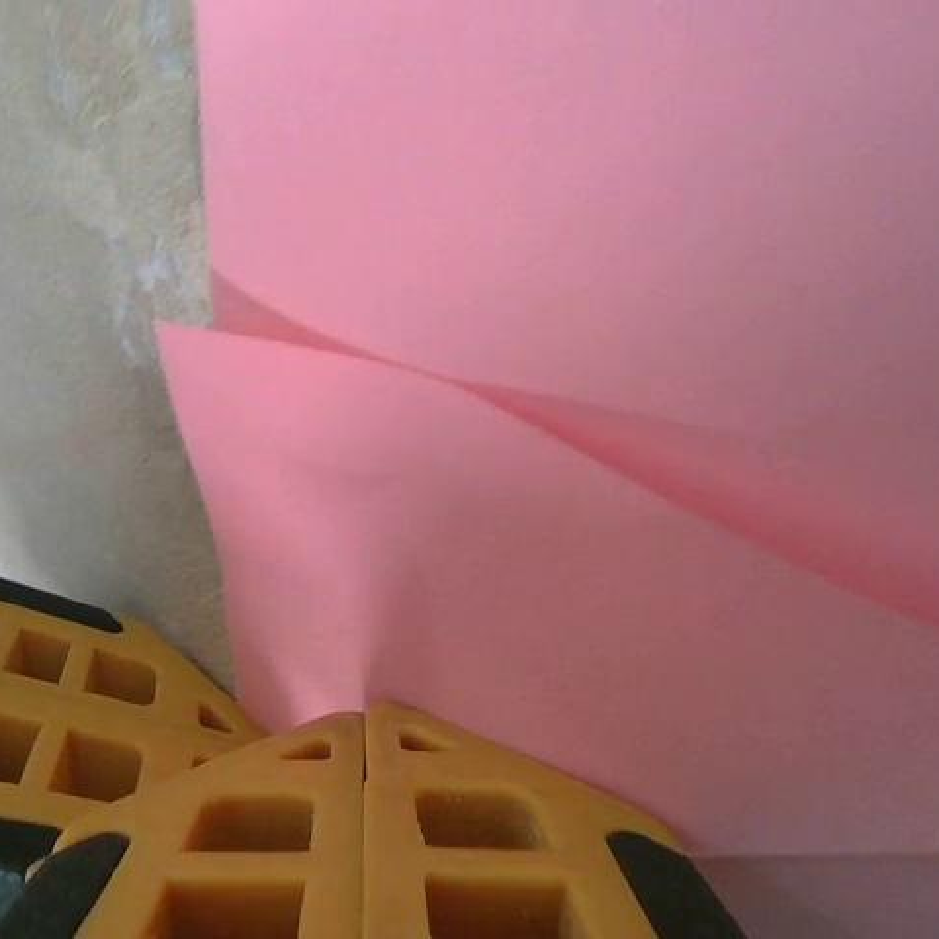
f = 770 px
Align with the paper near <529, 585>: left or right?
Right.

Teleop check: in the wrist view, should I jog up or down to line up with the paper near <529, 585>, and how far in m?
0.031 metres up.

